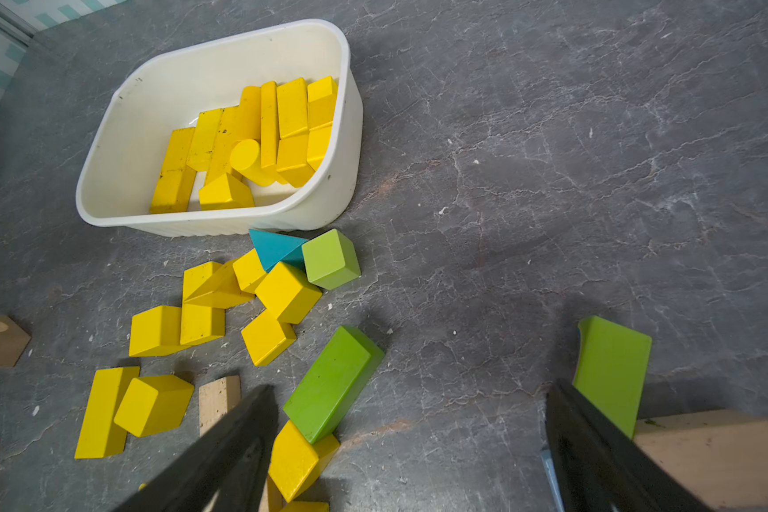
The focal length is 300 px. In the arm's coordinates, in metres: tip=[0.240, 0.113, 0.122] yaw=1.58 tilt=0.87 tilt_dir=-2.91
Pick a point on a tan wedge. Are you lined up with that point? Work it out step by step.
Tan wedge: at (720, 454)
Spot straight below the gripper: (450, 386)
Gap right in the image ≈ 0.124 m
Gap up in the image ≈ -0.021 m
Image right, in the arm's axes = (cos(yaw), sin(yaw)) = (cos(1.58), sin(1.58)) = (-0.009, 1.000)
Image up, in the arm's axes = (-sin(yaw), cos(yaw)) = (-1.000, -0.009)
Move = gap right × image right + gap up × image up = 0.124 × (-0.009, 1.000) + (-0.021) × (-1.000, -0.009) = (0.020, 0.124) m
Goal = tip + move = (0.240, 0.113) + (0.020, 0.124) = (0.260, 0.237) m
Length of the move = √(0.020² + 0.124²) = 0.126 m
Lined up (within 0.02 m)? 0.126 ≥ 0.02, so no
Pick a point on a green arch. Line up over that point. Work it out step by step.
Green arch: at (611, 372)
Spot straight below the gripper: (450, 386)
Gap right in the image ≈ 0.087 m
Gap up in the image ≈ 0.010 m
Image right, in the arm's axes = (cos(yaw), sin(yaw)) = (cos(1.58), sin(1.58)) = (-0.009, 1.000)
Image up, in the arm's axes = (-sin(yaw), cos(yaw)) = (-1.000, -0.009)
Move = gap right × image right + gap up × image up = 0.087 × (-0.009, 1.000) + 0.010 × (-1.000, -0.009) = (-0.011, 0.087) m
Goal = tip + move = (0.240, 0.113) + (-0.011, 0.087) = (0.229, 0.200) m
Length of the move = √((-0.011)² + 0.087²) = 0.088 m
Already lined up (within 0.02 m)? 0.088 ≥ 0.02, so no
